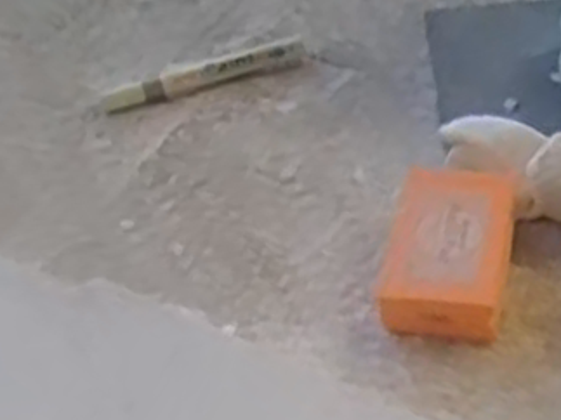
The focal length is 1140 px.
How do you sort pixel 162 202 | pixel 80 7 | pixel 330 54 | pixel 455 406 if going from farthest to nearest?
pixel 80 7 → pixel 330 54 → pixel 162 202 → pixel 455 406

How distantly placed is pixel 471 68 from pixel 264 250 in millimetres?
204

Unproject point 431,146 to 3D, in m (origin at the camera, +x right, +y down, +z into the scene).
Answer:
(0.092, -0.039, 0.689)

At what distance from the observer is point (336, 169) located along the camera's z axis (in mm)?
693

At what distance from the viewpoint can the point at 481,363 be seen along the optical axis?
0.562 m

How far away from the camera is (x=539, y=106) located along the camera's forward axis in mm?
709

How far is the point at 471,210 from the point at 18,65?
1.265 ft

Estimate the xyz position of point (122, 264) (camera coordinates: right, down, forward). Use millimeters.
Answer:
(-90, 31, 653)

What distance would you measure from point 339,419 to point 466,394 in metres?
0.062

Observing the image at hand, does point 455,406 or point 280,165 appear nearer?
point 455,406

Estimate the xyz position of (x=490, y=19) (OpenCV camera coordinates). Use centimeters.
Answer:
(14.6, -13.2, 78.7)

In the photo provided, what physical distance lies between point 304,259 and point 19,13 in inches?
14.70

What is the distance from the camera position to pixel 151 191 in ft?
2.294

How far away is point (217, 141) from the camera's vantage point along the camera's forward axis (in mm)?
729

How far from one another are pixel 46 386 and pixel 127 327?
0.184 ft

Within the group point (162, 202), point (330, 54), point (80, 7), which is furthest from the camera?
point (80, 7)

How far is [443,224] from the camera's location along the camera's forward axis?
1.949 ft

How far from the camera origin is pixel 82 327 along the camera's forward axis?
0.610m

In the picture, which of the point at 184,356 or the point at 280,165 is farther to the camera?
the point at 280,165

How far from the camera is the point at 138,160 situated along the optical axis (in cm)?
72.3

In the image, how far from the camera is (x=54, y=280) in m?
0.643

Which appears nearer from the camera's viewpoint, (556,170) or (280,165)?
(556,170)

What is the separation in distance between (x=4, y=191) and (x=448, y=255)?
0.292 metres
